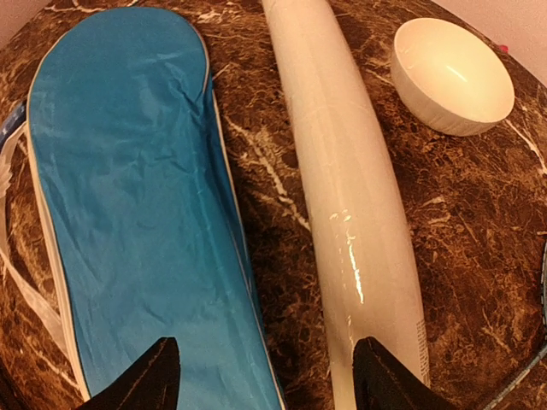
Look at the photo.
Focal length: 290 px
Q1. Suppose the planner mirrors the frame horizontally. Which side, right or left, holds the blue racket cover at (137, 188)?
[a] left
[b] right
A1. [b]

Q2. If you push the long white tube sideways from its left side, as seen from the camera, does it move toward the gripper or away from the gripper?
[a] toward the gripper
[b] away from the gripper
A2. [b]

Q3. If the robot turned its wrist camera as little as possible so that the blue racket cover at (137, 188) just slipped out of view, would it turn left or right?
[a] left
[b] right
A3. [b]

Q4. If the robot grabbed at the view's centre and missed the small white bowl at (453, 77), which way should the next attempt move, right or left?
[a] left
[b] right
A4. [b]

